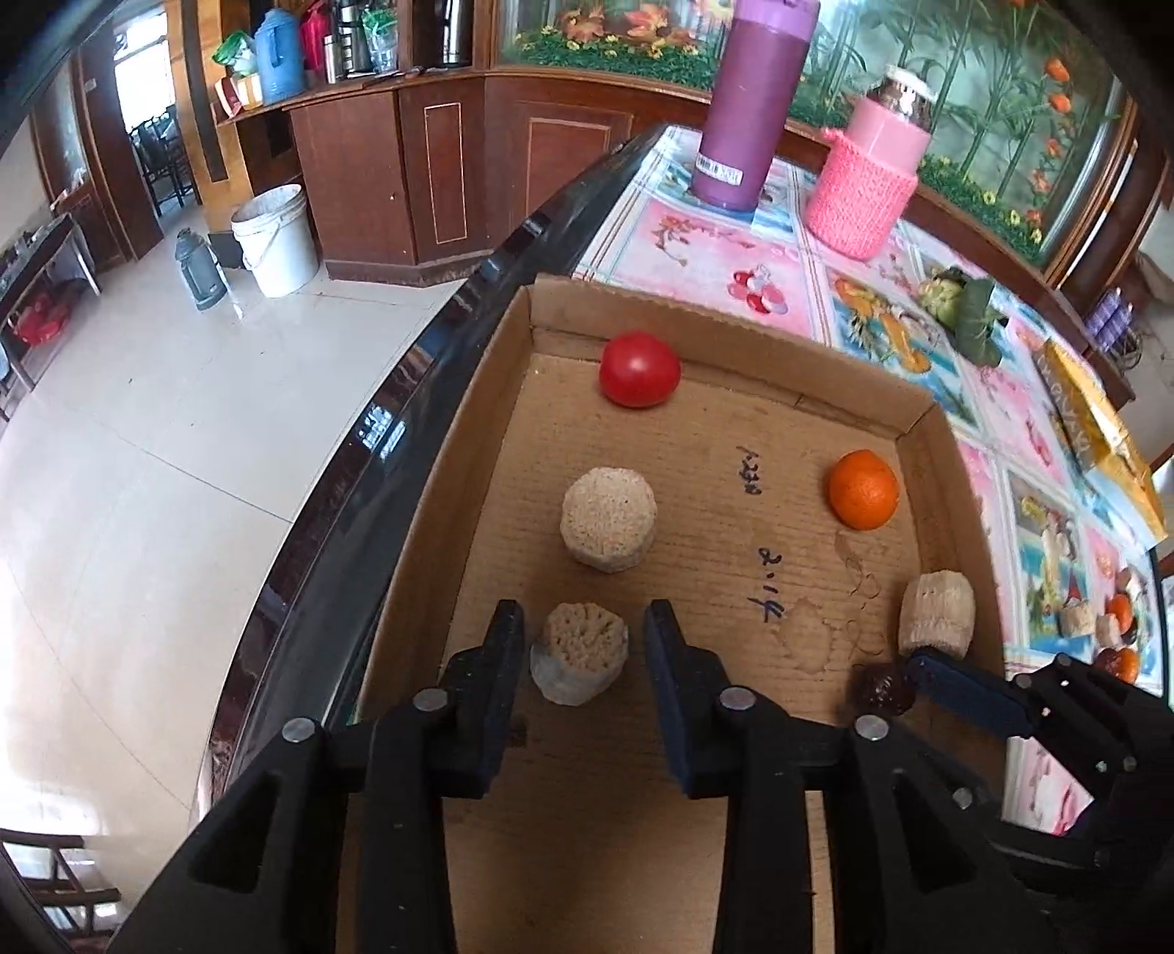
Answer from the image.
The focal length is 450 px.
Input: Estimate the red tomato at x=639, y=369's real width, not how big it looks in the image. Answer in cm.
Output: Approximately 3.2 cm.
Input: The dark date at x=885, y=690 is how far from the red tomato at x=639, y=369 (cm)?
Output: Approximately 15.1 cm.
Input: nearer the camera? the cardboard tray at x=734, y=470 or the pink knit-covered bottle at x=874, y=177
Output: The cardboard tray.
